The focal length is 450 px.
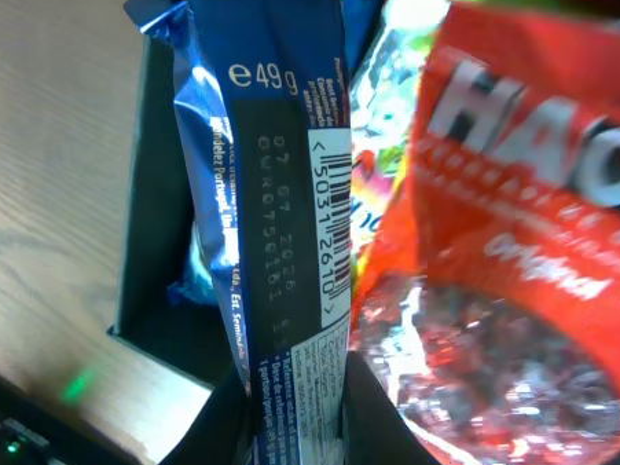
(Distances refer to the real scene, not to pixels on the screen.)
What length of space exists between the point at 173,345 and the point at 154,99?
109 millimetres

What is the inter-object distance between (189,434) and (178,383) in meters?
0.28

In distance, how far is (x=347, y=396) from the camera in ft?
0.26

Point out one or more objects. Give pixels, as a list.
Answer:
- blue snack packet (267, 186)
- red bag (571, 213)

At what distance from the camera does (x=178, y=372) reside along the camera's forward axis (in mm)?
188

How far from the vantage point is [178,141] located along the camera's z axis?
0.16 meters

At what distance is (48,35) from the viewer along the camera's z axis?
0.23 m

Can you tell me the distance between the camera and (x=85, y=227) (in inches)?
11.18

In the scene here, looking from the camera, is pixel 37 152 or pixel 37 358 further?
pixel 37 358

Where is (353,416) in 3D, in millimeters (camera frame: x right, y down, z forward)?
(7, 29, 71)

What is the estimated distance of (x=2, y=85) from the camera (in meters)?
0.26

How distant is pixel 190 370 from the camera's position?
0.19m

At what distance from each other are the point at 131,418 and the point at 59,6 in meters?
0.31

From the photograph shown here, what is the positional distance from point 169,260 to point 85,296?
15.1cm

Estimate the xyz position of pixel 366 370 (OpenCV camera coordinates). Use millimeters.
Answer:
(11, 26, 86)

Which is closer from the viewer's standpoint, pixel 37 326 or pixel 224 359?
pixel 224 359

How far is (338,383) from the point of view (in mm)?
82

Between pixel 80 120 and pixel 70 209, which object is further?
pixel 70 209
